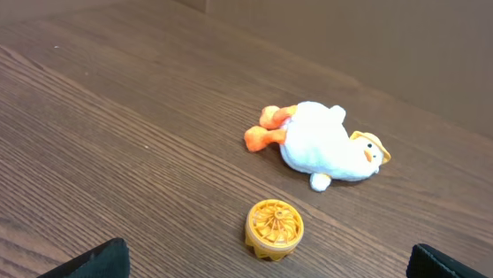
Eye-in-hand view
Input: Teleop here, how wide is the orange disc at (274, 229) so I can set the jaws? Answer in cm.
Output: 5.1 cm
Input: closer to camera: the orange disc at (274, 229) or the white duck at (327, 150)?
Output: the orange disc
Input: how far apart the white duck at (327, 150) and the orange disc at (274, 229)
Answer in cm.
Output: 10.8 cm
